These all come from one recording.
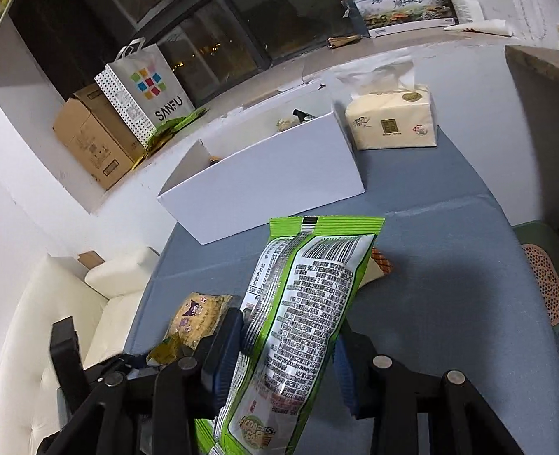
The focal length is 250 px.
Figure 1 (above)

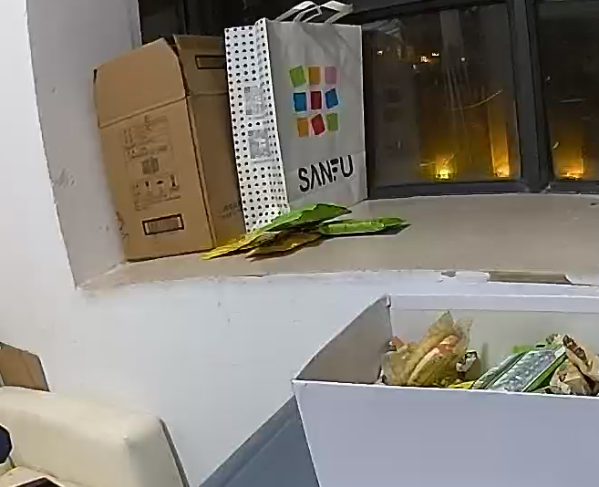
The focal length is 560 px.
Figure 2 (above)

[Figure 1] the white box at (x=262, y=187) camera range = 12.9 inches
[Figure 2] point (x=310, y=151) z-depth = 42.3 inches
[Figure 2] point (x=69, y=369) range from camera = 43.7 inches
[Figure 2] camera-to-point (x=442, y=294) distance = 22.3 inches
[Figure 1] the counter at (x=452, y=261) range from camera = 7.8 inches
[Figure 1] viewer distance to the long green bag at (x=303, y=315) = 4.2 inches
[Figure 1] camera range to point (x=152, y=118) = 30.9 inches
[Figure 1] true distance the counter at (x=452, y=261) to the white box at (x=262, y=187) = 9.4 inches
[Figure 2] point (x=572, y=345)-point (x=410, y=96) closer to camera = point (x=572, y=345)
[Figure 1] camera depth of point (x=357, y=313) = 8.5 inches
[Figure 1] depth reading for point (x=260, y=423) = 3.3 inches
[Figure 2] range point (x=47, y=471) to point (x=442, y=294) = 40.3 inches
